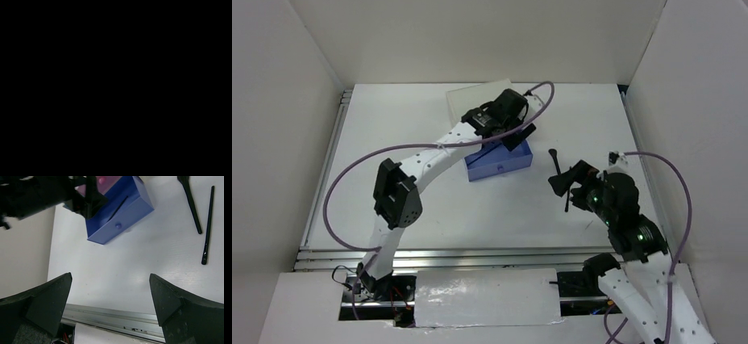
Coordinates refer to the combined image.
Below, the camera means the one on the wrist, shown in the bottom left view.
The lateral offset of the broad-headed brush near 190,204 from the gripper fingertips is 18.4 centimeters to the right.
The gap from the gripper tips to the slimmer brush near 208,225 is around 26.9 centimeters.
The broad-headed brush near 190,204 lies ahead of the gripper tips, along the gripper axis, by 22.6 centimeters.
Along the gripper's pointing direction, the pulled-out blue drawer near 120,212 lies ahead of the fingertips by 25.9 centimeters.
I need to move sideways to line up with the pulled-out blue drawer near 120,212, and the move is 2.0 centimeters to the right.
